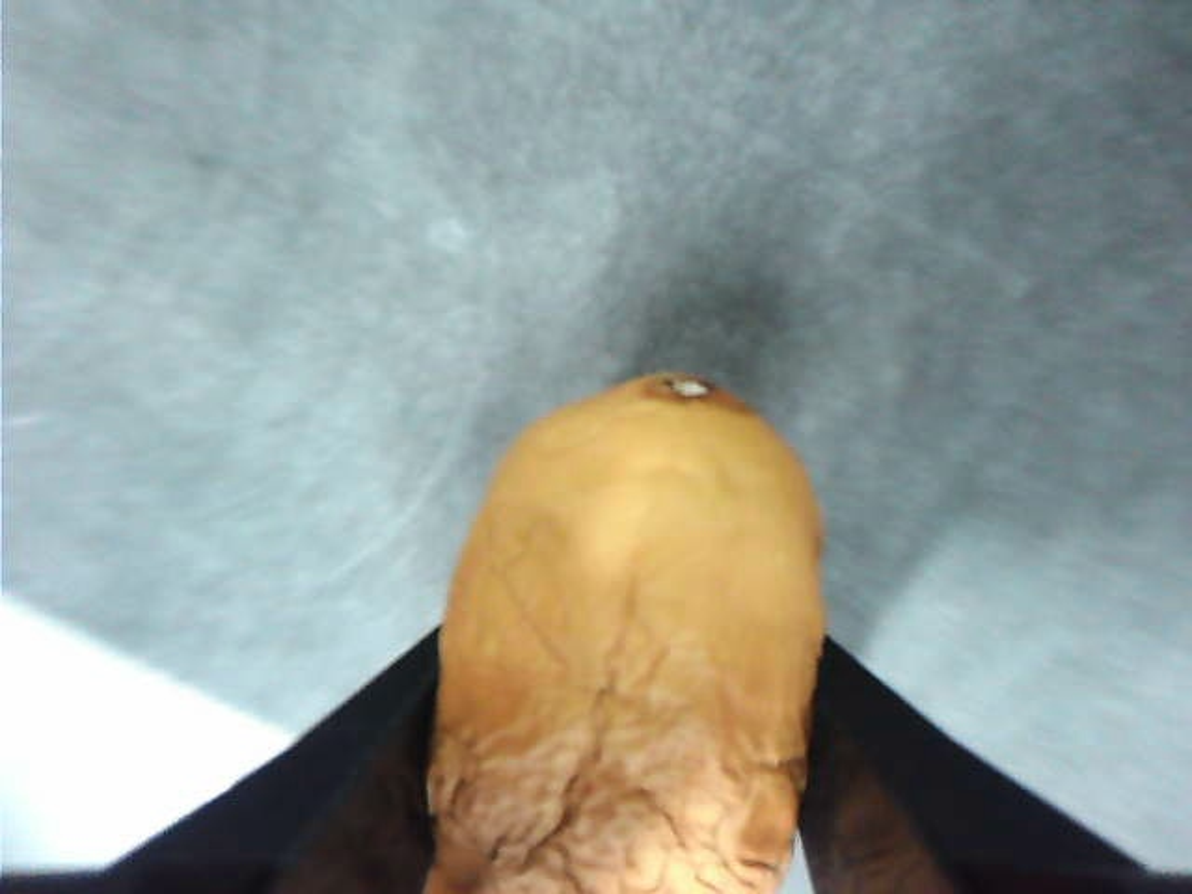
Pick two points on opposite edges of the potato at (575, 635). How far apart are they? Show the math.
True span ≈ 4.2 cm
Edges: (444, 624), (817, 657)
Span in the image = √((817 − 444)² + (657 − 624)²) = 374 px
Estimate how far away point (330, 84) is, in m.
0.13
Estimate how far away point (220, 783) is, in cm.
19.3
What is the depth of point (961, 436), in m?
0.14
